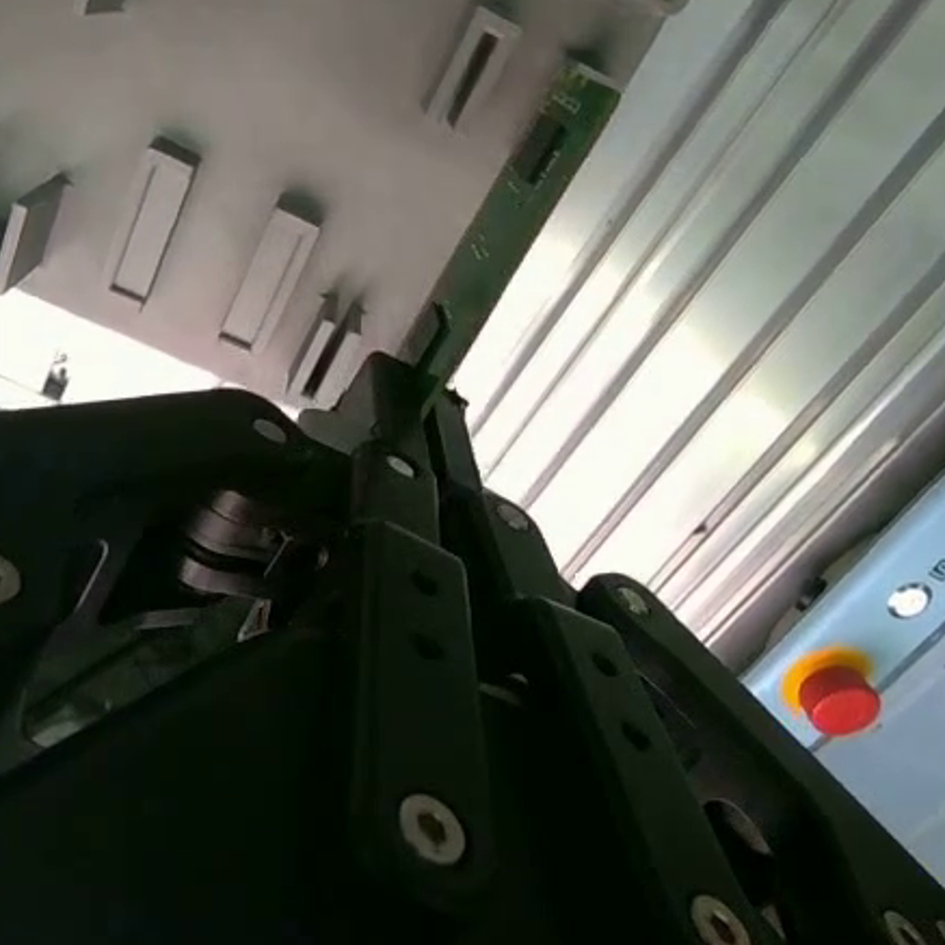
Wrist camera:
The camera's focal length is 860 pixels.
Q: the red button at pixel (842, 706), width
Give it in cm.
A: 2.7 cm
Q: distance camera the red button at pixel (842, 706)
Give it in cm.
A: 35.3 cm
